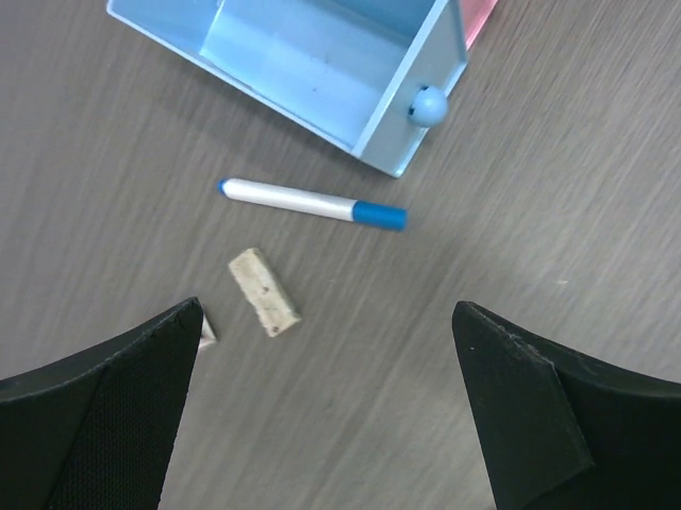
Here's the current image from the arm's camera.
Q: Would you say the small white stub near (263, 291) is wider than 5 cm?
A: No.
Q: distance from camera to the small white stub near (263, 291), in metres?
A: 0.25 m.
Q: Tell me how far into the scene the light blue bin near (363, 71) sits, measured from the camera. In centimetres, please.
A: 24 cm.
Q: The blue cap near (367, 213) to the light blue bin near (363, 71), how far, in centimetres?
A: 8 cm.
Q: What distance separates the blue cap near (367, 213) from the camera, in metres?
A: 0.23 m.
